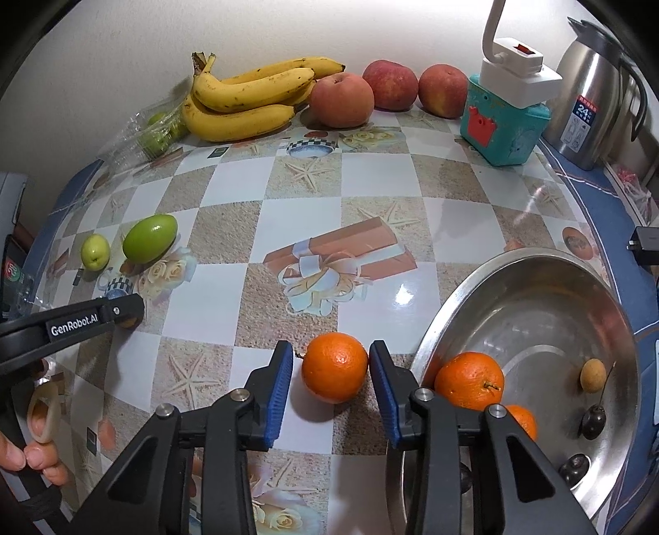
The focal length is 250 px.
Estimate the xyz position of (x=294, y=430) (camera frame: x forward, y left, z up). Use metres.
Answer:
(0.127, 0.020, -0.085)

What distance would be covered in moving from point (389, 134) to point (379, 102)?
2.63 inches

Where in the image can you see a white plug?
(520,82)

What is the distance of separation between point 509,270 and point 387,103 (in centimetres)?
25.0

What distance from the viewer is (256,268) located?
0.17 meters

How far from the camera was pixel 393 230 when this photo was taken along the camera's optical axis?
17.7 cm

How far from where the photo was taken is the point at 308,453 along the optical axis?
0.393ft

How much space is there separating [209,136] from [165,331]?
0.777 ft

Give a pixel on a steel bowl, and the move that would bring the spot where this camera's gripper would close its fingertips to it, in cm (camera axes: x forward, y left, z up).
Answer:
(466, 288), offset (-0.9, -7.2, 3.3)

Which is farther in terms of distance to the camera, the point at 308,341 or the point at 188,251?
the point at 188,251

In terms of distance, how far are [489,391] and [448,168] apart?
19.9cm

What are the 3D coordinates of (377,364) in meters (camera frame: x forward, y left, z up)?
(0.101, -0.021, -0.034)

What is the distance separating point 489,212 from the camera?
177 millimetres

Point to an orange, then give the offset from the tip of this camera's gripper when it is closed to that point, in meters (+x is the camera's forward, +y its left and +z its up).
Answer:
(335,367), offset (-0.020, -0.002, -0.002)

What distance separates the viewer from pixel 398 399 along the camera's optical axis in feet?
0.25

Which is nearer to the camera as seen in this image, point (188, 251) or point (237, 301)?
point (237, 301)

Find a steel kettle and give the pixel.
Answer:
[593, 95]

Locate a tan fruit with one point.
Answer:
[592,375]

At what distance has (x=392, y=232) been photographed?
17.6 cm

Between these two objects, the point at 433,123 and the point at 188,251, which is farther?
the point at 433,123

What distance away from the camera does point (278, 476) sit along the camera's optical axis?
0.11 metres

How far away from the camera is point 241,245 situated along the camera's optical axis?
18.5cm
